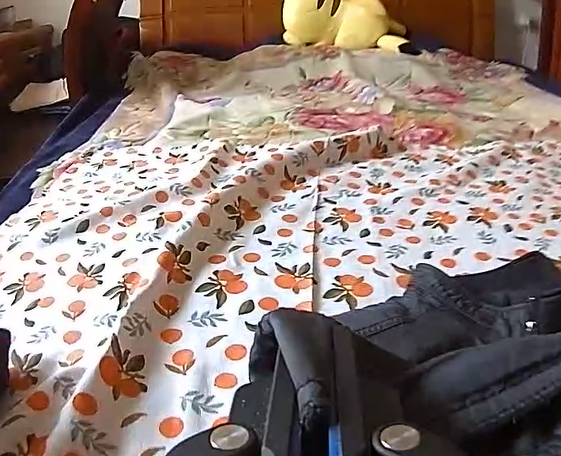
From the camera, how far is pixel x=299, y=244? Answer: roughly 23 inches
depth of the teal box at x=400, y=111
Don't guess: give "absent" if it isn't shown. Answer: absent
Could you estimate how far the orange-fruit print sheet at x=211, y=246 is from the camera? Don't guess: give "absent" if it isn't shown. Answer: roughly 23 inches
What is the depth value of pixel x=77, y=81? Answer: roughly 46 inches
